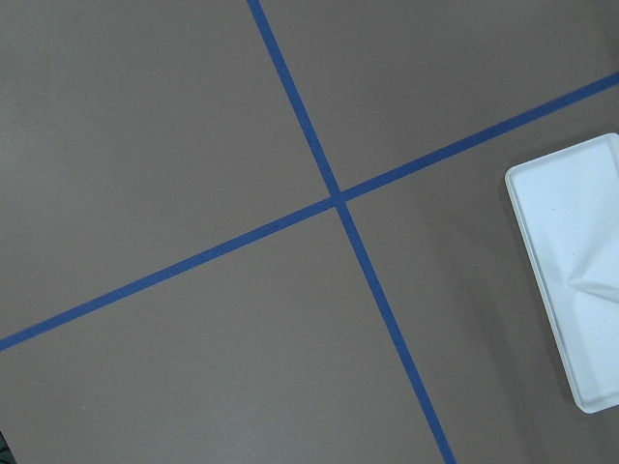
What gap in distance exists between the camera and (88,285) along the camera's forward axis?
1.412ft

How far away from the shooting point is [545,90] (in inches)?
15.88

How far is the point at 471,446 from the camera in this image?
1.421 ft

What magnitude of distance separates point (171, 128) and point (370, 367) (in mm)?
293

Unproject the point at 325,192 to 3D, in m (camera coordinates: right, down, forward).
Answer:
(0.014, -0.039, 0.417)

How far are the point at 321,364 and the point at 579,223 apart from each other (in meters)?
0.272

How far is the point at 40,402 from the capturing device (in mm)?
441

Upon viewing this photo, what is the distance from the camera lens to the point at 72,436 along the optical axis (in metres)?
0.443

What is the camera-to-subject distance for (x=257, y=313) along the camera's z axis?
428 mm

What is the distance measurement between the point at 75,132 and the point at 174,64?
0.369 feet

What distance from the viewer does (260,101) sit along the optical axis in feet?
1.349

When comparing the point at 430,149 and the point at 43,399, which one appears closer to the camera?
the point at 430,149

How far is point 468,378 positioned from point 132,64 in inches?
16.89

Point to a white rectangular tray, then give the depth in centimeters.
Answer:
(570,270), 41.4 centimeters

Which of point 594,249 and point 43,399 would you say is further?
point 43,399

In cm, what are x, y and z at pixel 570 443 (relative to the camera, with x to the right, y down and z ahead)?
(25.0, 20.1, 43.0)

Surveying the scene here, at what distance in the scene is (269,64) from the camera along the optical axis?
0.408 meters
